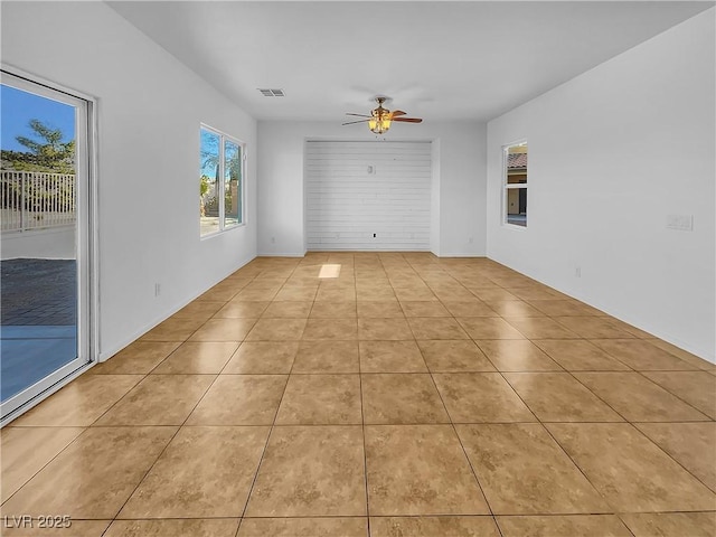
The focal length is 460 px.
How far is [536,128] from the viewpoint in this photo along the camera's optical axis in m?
6.58

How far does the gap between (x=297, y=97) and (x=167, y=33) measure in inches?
110

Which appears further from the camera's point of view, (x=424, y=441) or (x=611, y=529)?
(x=424, y=441)

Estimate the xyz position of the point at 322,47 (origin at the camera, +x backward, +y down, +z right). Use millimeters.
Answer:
(-4406, -2114, -337)

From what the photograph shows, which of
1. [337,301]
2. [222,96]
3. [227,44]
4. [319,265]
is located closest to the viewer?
[227,44]

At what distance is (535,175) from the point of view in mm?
6555

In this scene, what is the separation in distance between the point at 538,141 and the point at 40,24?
229 inches

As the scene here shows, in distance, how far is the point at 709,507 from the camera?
1814 mm

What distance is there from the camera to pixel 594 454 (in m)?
2.20

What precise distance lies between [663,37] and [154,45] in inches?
176

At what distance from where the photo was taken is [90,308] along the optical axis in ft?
10.9

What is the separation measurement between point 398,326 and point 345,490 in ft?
8.22

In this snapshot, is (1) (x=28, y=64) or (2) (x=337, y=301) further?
(2) (x=337, y=301)

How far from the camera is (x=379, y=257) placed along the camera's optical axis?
29.8ft

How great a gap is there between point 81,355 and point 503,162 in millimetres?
7137

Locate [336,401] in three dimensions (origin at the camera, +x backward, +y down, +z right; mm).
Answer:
(-2777, 799, -132)

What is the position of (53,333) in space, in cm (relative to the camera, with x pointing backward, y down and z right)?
(-346, 49, -229)

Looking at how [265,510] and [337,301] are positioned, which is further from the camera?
[337,301]

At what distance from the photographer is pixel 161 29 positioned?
154 inches

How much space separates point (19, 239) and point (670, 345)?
4.77 meters

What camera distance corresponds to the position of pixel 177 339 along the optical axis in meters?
3.95

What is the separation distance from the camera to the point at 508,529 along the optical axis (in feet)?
5.57

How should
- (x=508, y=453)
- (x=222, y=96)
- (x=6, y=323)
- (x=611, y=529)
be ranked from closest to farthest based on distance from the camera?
(x=611, y=529), (x=508, y=453), (x=6, y=323), (x=222, y=96)
